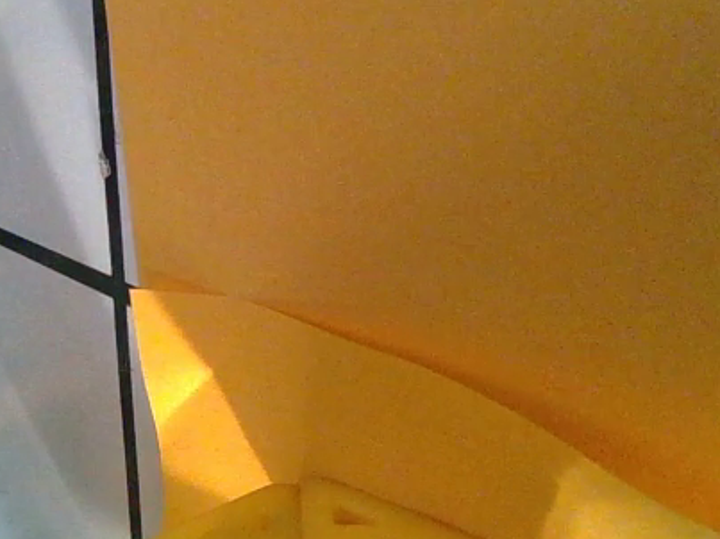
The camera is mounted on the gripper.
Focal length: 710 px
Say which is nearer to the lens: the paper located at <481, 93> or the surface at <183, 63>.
The paper located at <481, 93>
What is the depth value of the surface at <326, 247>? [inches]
Around 3.3 inches
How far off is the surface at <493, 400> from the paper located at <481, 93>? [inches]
Around 1.2 inches
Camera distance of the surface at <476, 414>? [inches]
Around 2.9 inches
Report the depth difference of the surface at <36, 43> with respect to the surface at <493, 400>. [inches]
Around 1.6 inches
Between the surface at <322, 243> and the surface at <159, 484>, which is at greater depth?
The surface at <159, 484>
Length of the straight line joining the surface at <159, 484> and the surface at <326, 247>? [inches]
Around 2.5 inches
